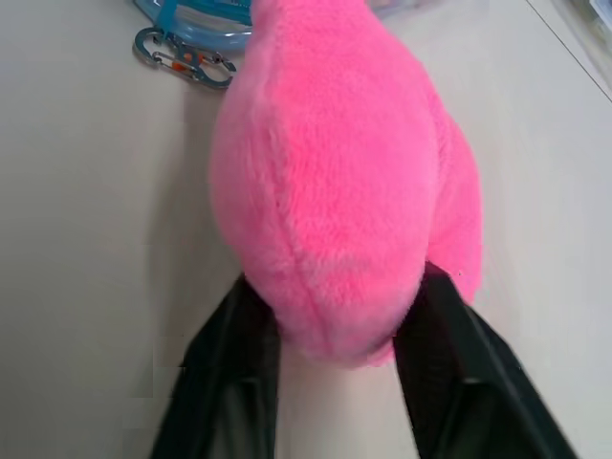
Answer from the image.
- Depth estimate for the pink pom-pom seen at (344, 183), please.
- Approximately 6.2 cm.
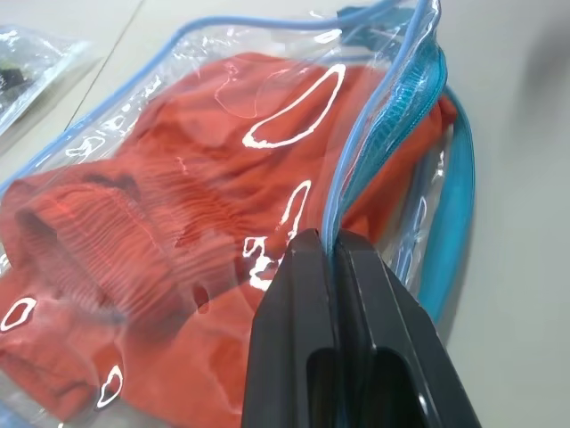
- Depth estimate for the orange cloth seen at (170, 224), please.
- Approximately 13.8 cm.
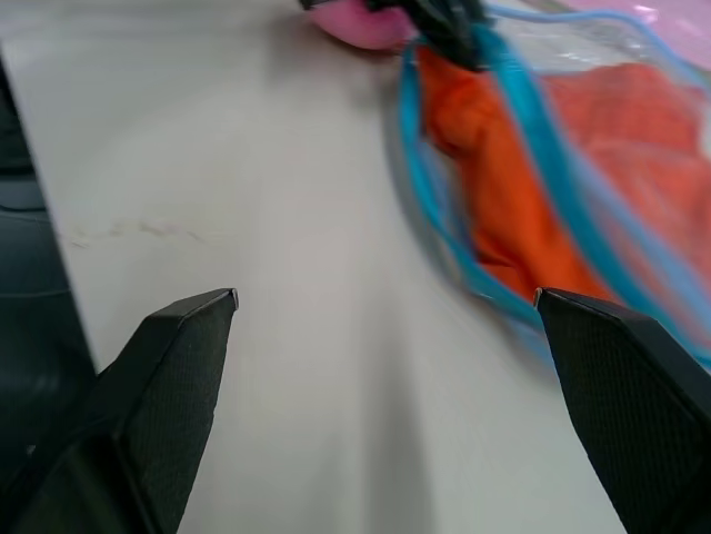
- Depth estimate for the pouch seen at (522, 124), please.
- Approximately 19.9 cm.
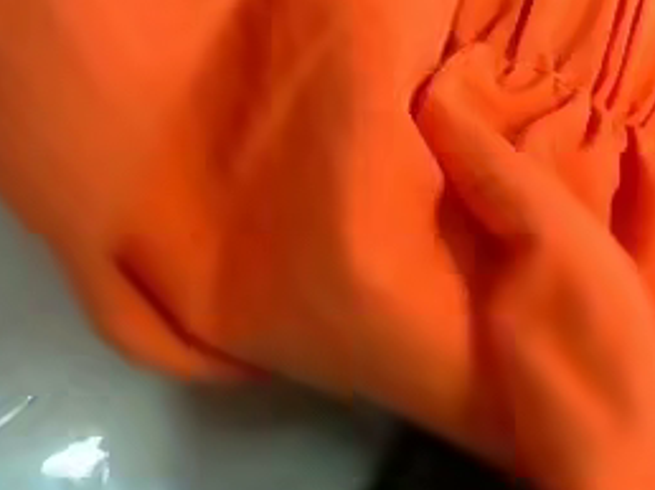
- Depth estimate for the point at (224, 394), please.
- Approximately 7.9 cm.
